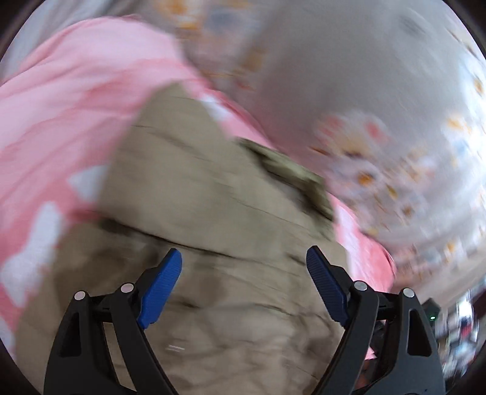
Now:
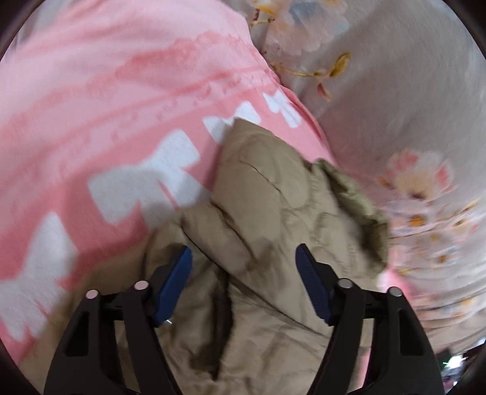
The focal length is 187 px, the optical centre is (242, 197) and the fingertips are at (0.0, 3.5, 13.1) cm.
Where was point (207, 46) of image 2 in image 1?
[143, 72]
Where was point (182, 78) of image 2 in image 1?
[127, 99]
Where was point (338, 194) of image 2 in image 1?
[269, 167]
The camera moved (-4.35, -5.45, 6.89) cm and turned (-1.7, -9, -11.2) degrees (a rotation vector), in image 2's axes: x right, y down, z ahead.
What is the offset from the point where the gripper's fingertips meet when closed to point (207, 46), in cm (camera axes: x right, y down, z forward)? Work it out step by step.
Match in image 1: (143, 72)
Lens distortion: too large to triangulate
Depth by eye ~ 20.1 cm
Right of the camera ~ -5.2 cm
Down from the camera ~ -21.6 cm
From the fingertips = (right, down, depth) - fingertips = (-5.2, -21.6, 20.1) - (0.0, 3.5, 13.1) = (-5.2, -25.1, 7.0) cm
If I closed now, would that point be between the fingertips? no
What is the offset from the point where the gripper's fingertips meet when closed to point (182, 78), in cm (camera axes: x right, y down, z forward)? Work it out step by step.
Match in image 1: (127, 99)
Lens distortion: too large to triangulate
Depth by eye ~ 20.2 cm
Right of the camera ~ -8.1 cm
Down from the camera ~ -15.7 cm
From the fingertips = (right, down, depth) - fingertips = (-8.1, -15.7, 20.2) - (0.0, 3.5, 13.1) = (-8.1, -19.2, 7.1) cm
If I closed now, would that point be between the fingertips? no
